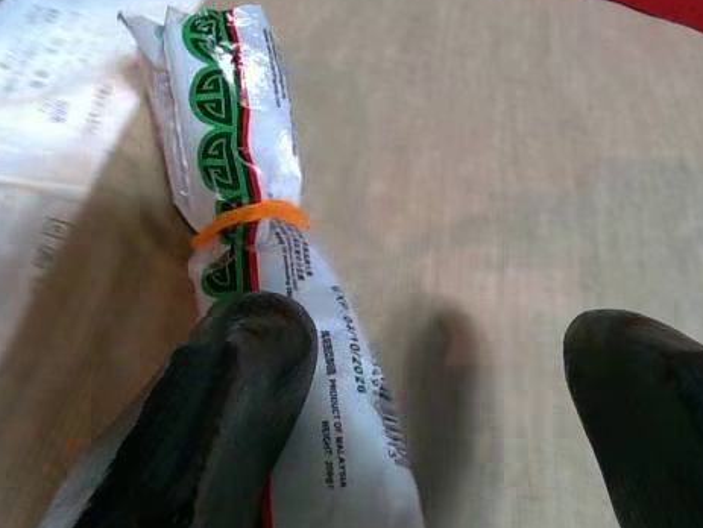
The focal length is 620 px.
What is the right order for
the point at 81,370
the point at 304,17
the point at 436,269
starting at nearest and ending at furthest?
the point at 81,370
the point at 436,269
the point at 304,17

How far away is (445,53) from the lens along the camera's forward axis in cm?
23.2

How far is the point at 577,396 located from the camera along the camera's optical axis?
0.338 feet

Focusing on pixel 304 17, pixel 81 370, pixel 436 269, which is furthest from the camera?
pixel 304 17

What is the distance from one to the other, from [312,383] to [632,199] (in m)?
0.15

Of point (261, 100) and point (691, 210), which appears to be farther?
point (691, 210)

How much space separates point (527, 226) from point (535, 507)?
0.281ft

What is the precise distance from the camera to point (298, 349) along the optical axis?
94mm

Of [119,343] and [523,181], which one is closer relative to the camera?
[119,343]

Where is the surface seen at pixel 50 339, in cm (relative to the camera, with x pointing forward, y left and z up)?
(13.7, 6.5, -1.6)

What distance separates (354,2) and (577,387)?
0.19 metres

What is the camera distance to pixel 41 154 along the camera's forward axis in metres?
0.16

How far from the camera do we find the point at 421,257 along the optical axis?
0.566ft

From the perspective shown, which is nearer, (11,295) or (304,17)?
(11,295)

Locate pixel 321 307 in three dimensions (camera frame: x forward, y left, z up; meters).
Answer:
(0.128, 0.006, -0.009)

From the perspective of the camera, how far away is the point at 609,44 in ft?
0.86

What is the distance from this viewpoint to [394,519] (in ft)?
0.35

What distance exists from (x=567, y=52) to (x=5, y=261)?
8.57 inches

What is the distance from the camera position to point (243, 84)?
157 millimetres

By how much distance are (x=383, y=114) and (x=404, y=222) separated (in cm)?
4.6

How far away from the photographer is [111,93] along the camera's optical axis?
18.2 centimetres

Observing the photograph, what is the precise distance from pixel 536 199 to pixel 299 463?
0.420 ft

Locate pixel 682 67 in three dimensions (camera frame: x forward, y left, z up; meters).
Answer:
(0.265, -0.147, 0.087)
